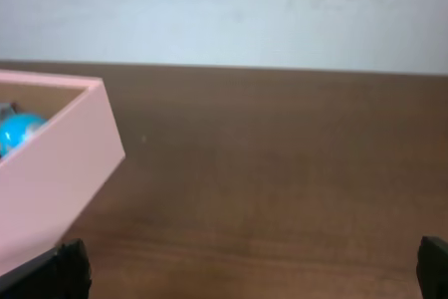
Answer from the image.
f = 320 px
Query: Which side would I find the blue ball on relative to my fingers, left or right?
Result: left
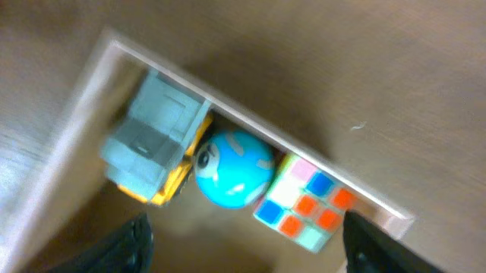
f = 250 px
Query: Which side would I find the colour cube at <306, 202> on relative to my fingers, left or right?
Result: right
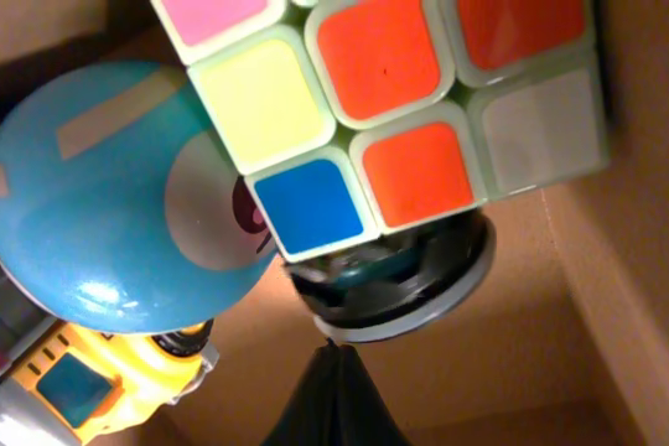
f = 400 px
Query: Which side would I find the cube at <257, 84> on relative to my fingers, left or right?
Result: left
